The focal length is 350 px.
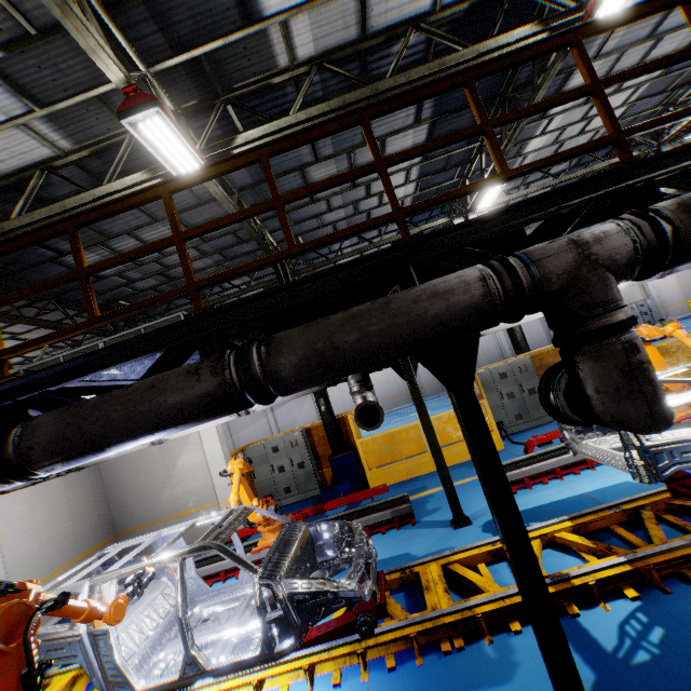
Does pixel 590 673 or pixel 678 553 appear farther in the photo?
pixel 678 553

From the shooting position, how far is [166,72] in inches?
234

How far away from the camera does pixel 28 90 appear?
5512 millimetres

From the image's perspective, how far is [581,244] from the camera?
242 centimetres

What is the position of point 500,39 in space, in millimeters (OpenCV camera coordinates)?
(2789, -5509, 6219)

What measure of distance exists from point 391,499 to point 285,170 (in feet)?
29.0

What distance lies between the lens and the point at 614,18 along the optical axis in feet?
10.1

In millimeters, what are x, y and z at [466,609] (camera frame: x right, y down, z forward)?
(1427, 3101, 4059)

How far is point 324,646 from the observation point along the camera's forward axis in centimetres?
418

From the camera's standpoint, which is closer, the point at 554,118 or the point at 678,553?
the point at 678,553

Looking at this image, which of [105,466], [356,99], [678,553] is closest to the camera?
[678,553]

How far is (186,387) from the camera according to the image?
2.55 metres

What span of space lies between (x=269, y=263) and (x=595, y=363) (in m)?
2.68

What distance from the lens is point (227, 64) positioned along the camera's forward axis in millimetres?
6121

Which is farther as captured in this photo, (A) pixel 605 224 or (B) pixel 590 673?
(B) pixel 590 673

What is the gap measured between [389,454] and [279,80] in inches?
369

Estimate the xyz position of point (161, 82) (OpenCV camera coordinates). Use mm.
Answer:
(-3232, -4616, 6066)

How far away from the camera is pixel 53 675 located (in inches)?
219

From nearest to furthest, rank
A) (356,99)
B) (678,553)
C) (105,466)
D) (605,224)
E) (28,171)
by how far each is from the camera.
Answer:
(605,224) < (678,553) < (356,99) < (28,171) < (105,466)

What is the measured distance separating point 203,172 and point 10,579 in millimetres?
10007

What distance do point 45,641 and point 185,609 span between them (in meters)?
1.73

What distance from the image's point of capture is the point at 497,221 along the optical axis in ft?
9.97

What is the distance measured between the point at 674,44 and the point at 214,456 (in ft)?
57.0
